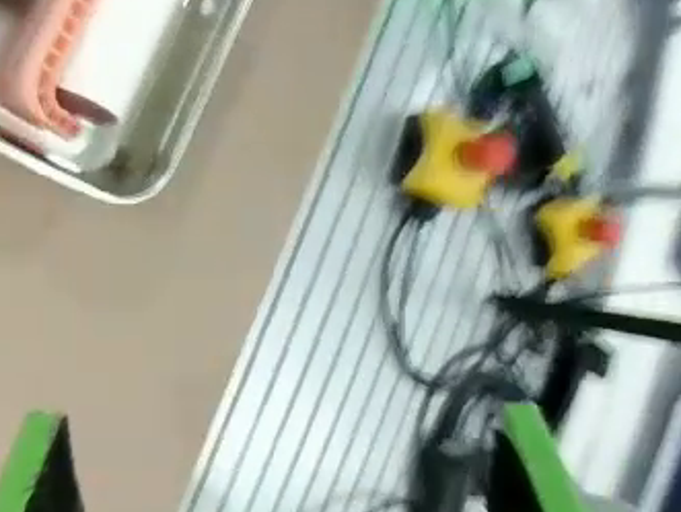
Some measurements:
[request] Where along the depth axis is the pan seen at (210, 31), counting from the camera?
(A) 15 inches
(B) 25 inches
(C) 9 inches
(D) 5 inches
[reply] A
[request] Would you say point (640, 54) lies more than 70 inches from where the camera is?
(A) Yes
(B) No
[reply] B
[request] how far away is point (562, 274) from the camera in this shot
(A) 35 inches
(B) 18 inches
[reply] A
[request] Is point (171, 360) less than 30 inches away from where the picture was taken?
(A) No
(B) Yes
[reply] B
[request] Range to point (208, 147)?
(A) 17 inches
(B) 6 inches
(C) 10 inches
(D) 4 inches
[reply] A
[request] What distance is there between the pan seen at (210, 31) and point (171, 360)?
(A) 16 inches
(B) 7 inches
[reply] B
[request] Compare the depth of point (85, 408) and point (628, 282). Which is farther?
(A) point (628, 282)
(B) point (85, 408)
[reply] A
